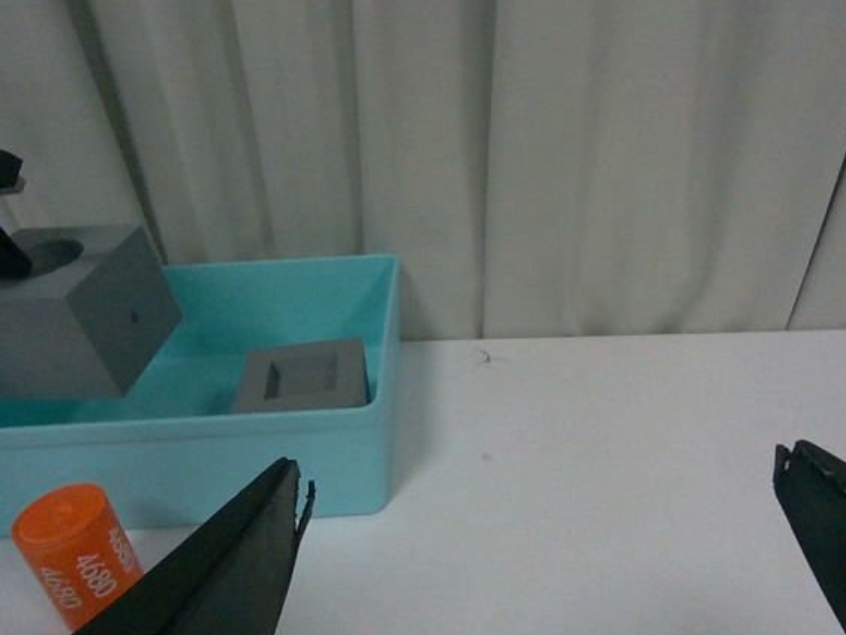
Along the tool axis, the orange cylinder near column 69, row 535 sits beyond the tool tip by 141 millimetres.
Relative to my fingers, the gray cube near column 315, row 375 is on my left.
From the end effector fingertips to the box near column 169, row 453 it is 344 millimetres.
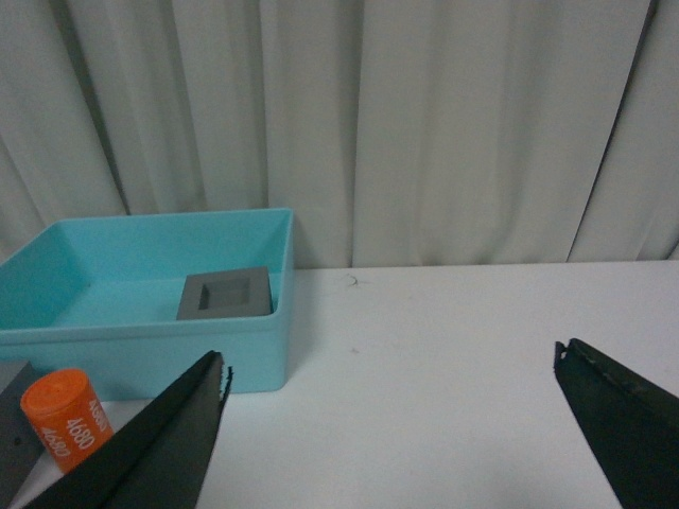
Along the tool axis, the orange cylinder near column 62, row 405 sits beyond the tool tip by 143 millimetres.
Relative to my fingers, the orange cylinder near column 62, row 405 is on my left.
